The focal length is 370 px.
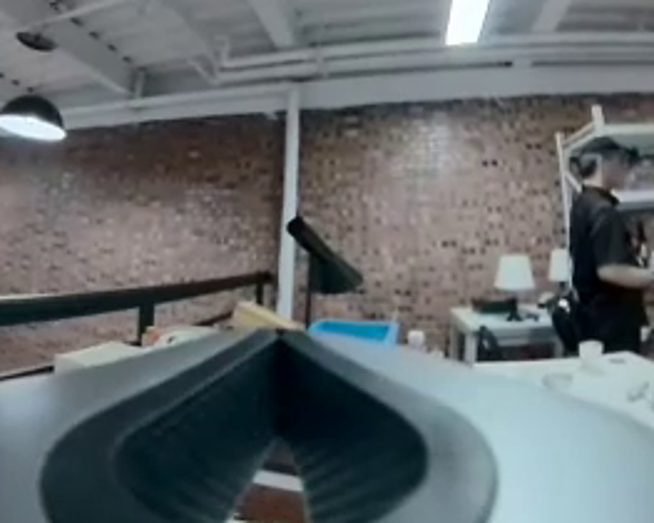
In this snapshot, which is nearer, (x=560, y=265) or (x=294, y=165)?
(x=560, y=265)

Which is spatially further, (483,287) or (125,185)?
(125,185)

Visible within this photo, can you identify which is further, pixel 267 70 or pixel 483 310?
pixel 267 70

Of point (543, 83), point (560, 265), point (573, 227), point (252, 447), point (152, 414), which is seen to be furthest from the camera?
point (543, 83)

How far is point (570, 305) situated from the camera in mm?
1704

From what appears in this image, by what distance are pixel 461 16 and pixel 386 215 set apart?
61.83 inches

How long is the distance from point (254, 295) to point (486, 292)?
1.788m

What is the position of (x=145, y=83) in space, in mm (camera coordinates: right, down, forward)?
(-1953, -1837, 3387)

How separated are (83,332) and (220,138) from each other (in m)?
2.444

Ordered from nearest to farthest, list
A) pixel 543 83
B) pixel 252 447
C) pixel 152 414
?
pixel 152 414 → pixel 252 447 → pixel 543 83

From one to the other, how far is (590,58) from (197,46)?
3368mm

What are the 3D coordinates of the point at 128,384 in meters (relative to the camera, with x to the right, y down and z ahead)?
(-0.040, 0.027, 0.073)

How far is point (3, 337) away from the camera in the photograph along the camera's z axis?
145.34 inches

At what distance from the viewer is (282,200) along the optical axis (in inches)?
121.45

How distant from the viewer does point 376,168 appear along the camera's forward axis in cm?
293.7

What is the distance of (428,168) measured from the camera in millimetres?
2858

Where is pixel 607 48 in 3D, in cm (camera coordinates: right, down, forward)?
(220.1, -142.5, 221.8)

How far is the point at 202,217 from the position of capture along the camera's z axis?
321.9 centimetres

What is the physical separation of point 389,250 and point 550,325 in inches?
50.52

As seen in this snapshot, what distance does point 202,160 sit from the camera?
126.99 inches

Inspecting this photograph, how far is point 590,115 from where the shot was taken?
2604 millimetres

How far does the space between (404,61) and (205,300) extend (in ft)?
8.395

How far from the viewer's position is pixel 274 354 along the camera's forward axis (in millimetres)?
114
